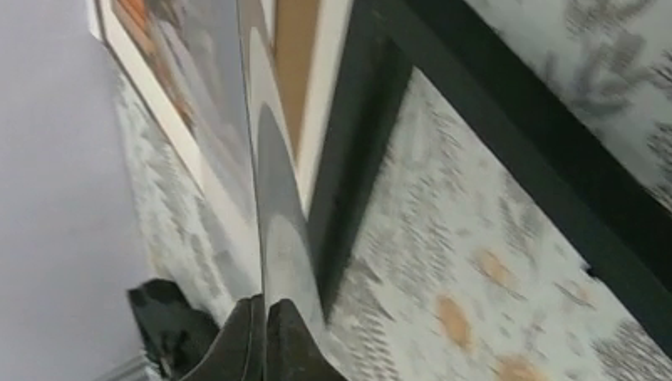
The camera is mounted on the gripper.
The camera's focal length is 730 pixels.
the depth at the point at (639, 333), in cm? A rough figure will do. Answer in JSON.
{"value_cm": 19}
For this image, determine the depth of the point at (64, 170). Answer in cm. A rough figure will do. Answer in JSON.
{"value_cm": 71}
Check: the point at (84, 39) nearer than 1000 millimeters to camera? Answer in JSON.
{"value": true}
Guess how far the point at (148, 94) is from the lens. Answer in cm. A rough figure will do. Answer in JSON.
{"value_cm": 55}
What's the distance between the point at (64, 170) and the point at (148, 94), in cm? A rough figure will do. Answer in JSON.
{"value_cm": 22}
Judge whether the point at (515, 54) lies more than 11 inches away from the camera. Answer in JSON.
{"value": false}
